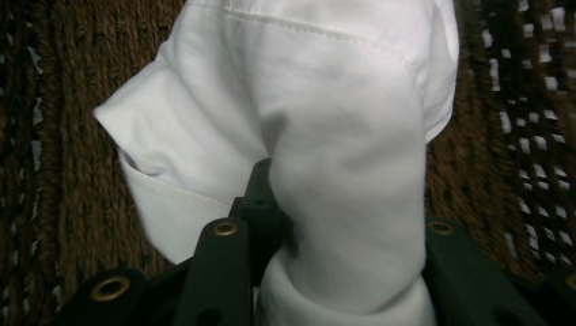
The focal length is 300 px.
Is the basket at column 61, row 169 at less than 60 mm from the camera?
no
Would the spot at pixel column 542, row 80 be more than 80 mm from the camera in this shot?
yes
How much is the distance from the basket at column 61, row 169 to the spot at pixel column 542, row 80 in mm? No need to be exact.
241 mm
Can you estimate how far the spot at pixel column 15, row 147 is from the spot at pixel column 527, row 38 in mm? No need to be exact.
250 mm
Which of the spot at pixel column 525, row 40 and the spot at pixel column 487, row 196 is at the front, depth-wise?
the spot at pixel column 525, row 40
